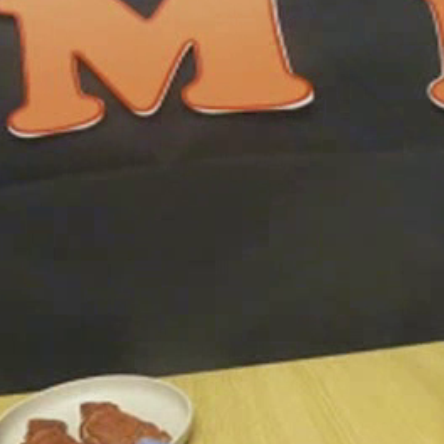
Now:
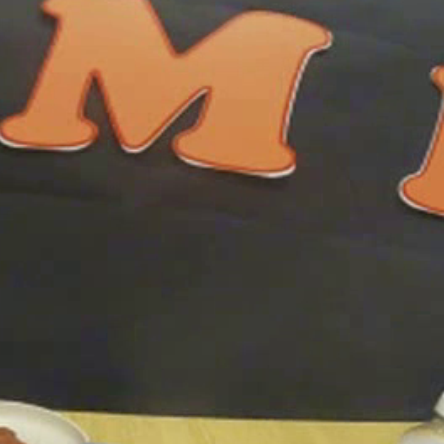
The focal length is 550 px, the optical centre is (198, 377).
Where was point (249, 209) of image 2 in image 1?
[285, 144]
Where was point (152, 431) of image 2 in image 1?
[256, 379]
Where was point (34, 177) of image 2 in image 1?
[63, 159]
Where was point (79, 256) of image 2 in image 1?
[138, 223]
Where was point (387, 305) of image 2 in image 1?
out of view
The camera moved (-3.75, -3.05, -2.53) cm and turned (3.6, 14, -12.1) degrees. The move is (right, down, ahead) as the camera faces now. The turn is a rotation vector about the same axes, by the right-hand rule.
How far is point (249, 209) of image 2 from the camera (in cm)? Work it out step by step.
Same point in image 1: (285, 144)
Lens distortion: too large to triangulate
Depth ≈ 62.7 cm
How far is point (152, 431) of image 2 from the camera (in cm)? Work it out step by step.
Same point in image 1: (256, 379)
Lens distortion: too large to triangulate
Depth ≈ 64.1 cm
